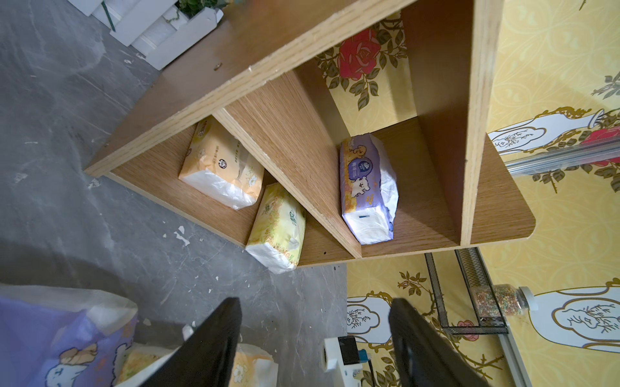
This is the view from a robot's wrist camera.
**Question:** Does the lavender tissue pack at <369, 192> stretch wider than 4 cm?
**Answer:** yes

**Question:** Tell me the distance between the camera and the lavender tissue pack at <369, 192>. (Unit: centimeters) Number only.
**Answer:** 28.7

